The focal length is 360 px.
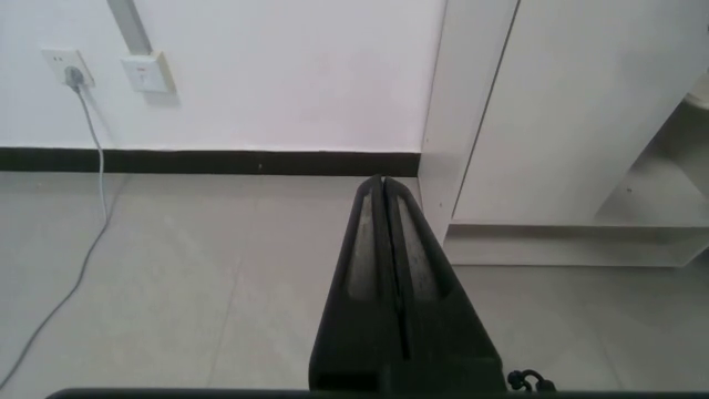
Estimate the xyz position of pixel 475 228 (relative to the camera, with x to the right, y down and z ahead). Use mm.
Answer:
(215, 42, 611)

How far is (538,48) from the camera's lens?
332 mm

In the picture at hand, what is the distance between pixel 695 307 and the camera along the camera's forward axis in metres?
0.561

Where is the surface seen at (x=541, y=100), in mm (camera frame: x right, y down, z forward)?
(201, -109, 372)

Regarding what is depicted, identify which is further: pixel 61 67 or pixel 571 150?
pixel 61 67

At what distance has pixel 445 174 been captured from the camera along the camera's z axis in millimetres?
515

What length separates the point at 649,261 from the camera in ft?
1.984

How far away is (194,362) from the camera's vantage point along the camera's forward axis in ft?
1.613

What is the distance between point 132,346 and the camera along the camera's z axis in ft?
1.659

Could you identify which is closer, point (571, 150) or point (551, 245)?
point (571, 150)

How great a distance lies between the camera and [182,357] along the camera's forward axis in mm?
497

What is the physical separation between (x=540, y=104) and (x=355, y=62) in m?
0.302

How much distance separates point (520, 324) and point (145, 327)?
0.555 meters

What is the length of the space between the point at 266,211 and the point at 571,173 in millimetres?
488

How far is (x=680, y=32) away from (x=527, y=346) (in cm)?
41.4

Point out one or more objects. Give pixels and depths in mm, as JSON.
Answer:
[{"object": "floor", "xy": [166, 289], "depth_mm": 562}]

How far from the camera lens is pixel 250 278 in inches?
22.69

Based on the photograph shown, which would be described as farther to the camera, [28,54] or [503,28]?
[28,54]
